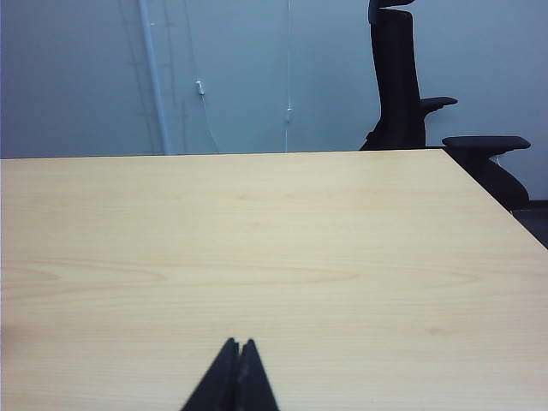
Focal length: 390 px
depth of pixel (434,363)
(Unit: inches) 11.8in
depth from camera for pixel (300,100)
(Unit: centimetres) 190.0cm
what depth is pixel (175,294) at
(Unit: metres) 0.379m
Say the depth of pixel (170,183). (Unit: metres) 0.625m
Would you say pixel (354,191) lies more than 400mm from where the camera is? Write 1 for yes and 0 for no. 1
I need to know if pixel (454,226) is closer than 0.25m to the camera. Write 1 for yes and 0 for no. 0
